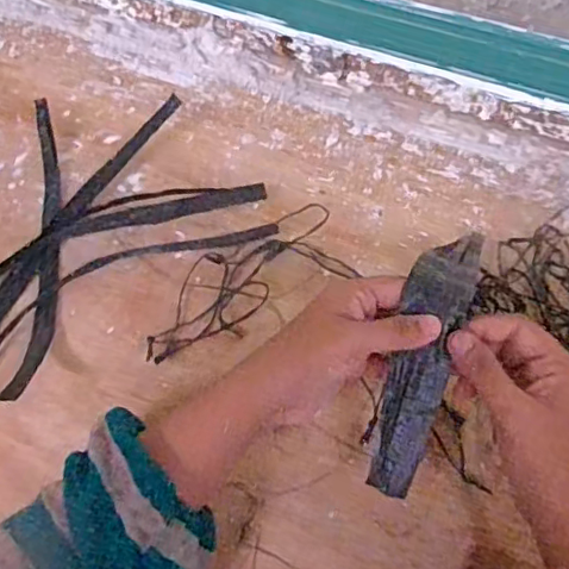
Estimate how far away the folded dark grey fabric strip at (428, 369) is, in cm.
38.8
